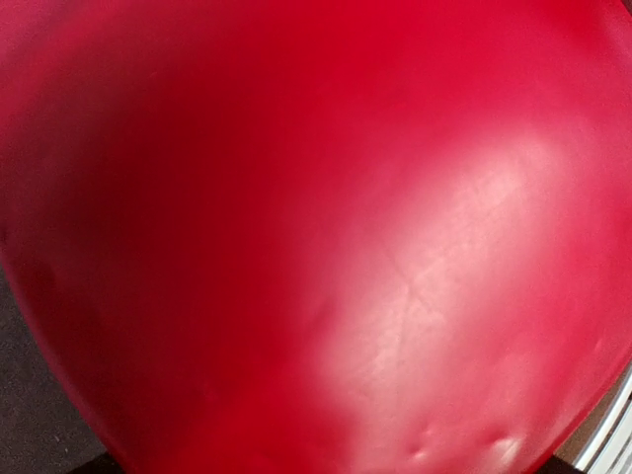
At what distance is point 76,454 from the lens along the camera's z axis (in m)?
0.09

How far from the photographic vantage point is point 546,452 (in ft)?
0.18

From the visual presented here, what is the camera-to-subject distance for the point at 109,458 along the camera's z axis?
54 mm

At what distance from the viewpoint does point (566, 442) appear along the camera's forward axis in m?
0.12
